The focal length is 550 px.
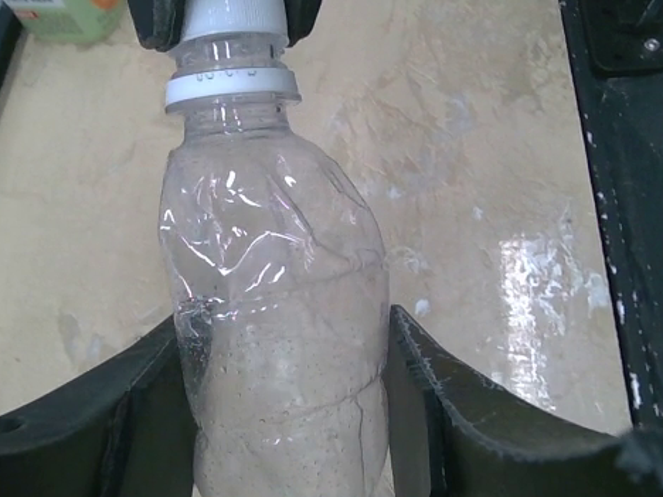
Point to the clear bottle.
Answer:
(272, 309)

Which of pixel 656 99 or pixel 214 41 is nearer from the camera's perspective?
pixel 214 41

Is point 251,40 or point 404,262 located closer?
point 251,40

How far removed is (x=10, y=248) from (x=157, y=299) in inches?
4.68

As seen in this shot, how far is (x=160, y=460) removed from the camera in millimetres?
100

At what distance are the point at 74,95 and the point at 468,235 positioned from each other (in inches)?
12.42

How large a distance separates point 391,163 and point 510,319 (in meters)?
0.12

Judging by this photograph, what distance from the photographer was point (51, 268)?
1.200ft

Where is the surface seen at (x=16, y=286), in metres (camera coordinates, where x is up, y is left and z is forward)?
(-0.025, 0.210, 0.364)

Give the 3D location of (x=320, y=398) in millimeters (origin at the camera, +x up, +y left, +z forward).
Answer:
(-29, 2, 109)

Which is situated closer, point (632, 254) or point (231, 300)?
point (231, 300)

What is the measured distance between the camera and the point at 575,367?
30.5cm

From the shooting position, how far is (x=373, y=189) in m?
0.36

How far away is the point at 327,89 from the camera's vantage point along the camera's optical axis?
1.292 feet

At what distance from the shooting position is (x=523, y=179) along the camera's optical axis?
35.1cm

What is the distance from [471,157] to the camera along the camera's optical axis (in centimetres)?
36.1

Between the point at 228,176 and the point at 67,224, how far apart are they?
31.0 centimetres

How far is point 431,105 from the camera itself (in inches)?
14.93
